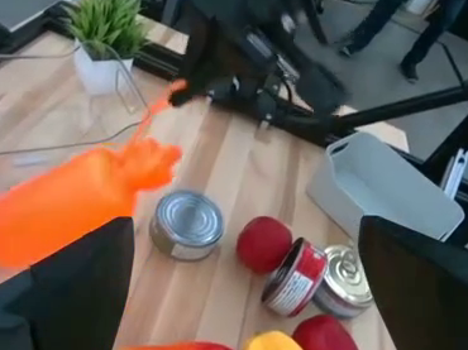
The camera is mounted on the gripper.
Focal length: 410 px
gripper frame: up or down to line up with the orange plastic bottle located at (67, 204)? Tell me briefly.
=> Shift down.
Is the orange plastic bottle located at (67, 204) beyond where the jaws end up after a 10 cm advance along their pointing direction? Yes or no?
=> Yes.
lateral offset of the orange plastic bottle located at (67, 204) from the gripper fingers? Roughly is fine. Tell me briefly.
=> From here, 13 cm left.
